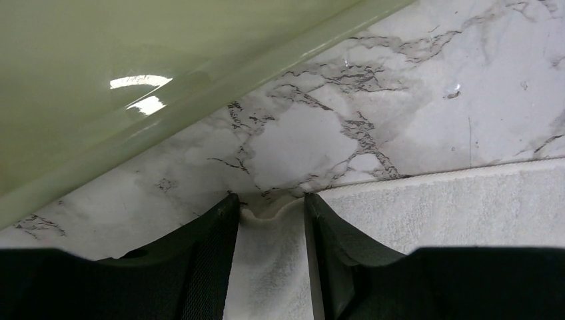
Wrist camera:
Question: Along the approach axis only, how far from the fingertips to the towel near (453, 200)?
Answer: 1.2 cm.

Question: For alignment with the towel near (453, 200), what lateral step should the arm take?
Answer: 10.9 cm right.

